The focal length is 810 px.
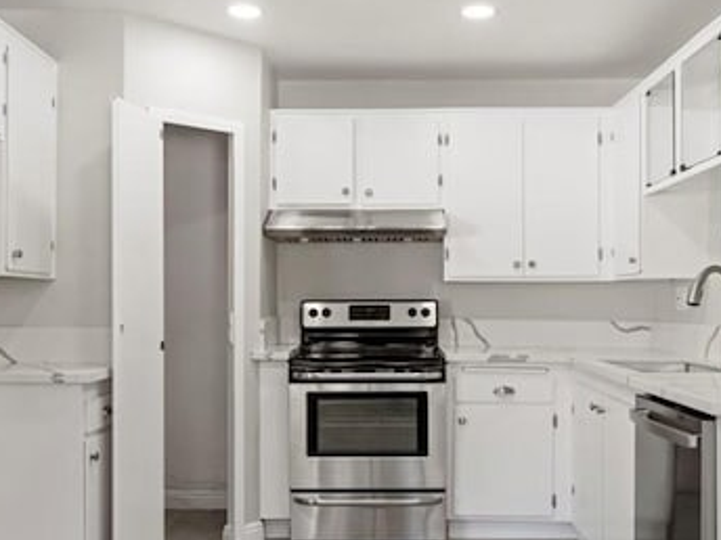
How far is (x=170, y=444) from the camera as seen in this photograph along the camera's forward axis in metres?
4.79

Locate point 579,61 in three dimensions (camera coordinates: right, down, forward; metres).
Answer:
(1.17, -1.11, 4.37)

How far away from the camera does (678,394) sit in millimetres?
2330

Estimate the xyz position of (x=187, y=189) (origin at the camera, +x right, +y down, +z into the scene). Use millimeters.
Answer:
(-1028, -475, 4863)

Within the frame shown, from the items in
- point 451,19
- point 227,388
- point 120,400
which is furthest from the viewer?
point 227,388

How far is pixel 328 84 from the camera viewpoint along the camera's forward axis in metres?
4.74

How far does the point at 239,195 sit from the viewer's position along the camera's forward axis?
407cm

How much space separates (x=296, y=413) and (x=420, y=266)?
1198 millimetres

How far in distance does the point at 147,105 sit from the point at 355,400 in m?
1.69

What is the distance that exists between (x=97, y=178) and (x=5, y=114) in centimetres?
53

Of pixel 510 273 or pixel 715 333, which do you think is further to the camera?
pixel 510 273

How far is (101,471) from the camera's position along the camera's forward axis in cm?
323

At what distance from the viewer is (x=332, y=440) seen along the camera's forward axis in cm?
394

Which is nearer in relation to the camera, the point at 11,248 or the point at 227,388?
the point at 11,248

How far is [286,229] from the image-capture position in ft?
13.6

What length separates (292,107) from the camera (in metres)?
4.73

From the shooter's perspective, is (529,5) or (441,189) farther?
(441,189)

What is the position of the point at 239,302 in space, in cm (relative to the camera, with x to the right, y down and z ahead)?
(-60, 16, 400)

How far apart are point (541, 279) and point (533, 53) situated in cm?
117

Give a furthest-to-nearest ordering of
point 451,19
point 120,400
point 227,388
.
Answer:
point 227,388 → point 451,19 → point 120,400

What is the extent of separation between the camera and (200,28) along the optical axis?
389cm

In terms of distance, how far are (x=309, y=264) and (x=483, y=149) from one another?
46.1 inches

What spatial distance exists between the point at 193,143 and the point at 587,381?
2.65 metres
